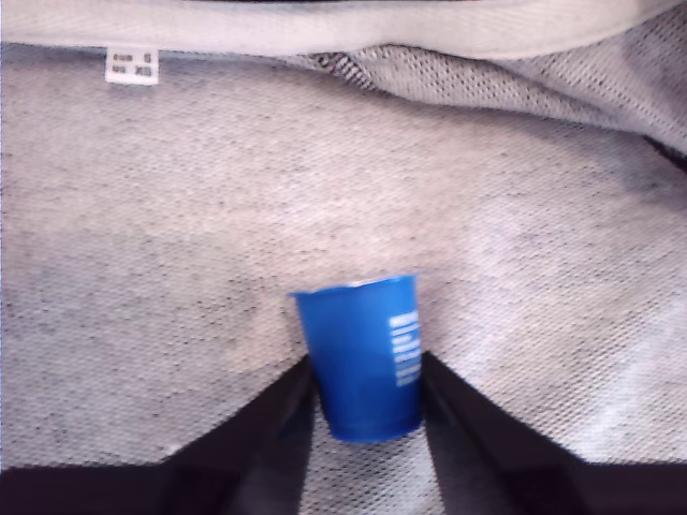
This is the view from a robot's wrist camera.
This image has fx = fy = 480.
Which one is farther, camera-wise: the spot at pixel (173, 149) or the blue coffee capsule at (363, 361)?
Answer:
the spot at pixel (173, 149)
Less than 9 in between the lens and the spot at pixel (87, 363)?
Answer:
yes
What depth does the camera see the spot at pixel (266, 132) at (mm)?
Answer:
141 mm
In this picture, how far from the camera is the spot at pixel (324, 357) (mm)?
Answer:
112 mm
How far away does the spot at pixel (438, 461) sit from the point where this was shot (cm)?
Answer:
11.1 cm
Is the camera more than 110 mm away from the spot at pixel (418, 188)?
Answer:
yes
